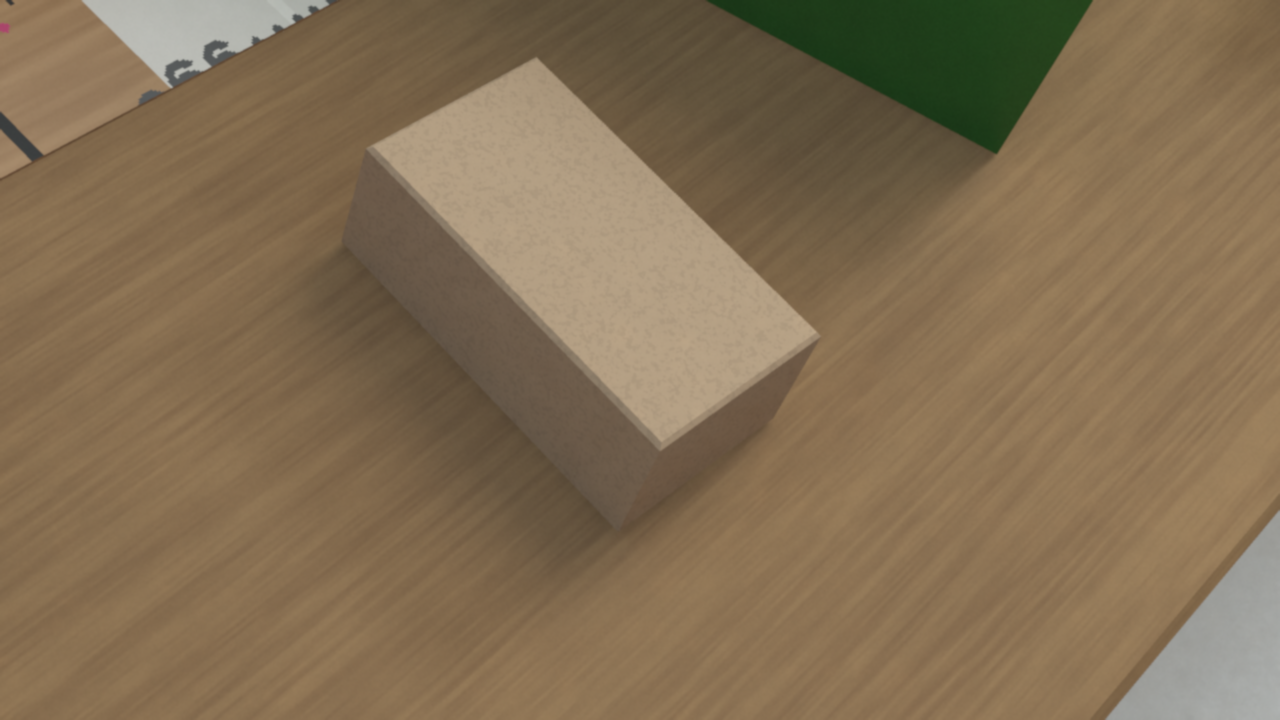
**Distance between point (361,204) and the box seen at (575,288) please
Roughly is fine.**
41 mm

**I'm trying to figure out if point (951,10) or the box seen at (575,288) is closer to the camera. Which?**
the box seen at (575,288)

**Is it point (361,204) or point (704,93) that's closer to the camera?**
point (361,204)

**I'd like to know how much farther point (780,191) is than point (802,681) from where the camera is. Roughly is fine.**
58 mm

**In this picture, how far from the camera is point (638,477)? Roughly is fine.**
335 mm

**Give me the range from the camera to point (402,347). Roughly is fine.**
356 mm

